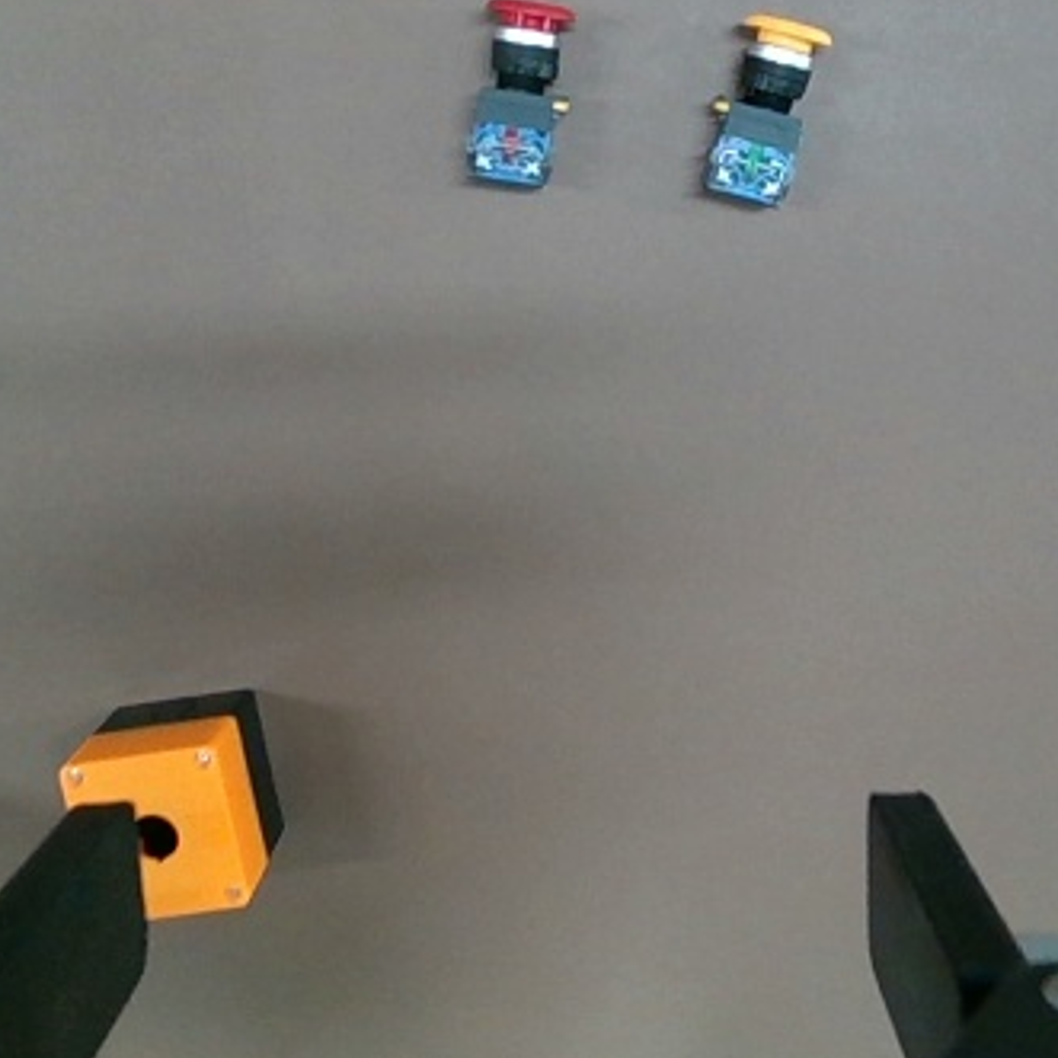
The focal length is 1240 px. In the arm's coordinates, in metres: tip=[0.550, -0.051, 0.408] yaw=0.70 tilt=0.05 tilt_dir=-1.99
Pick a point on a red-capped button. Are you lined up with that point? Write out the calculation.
Red-capped button: at (519, 11)
Where the gripper would land: (595, 375)
Error right in the picture: about -0.030 m
Error up in the picture: about 0.160 m
Picture right, in the arm's axes = (cos(yaw), sin(yaw)) = (cos(0.70), sin(0.70)) = (0.765, 0.644)
Picture up, in the arm's axes = (-sin(yaw), cos(yaw)) = (-0.644, 0.765)
Move = error right * picture right + error up * picture up = -0.030 * (0.765, 0.644) + 0.160 * (-0.644, 0.765) = (-0.126, 0.103) m
New position = tip + move = (0.550, -0.051) + (-0.126, 0.103) = (0.424, 0.052) m
Length of the move = sqrt((-0.126)^2 + 0.103^2) = 0.163 m
Lined up (within 0.02 m)? 0.163 >= 0.02, so no
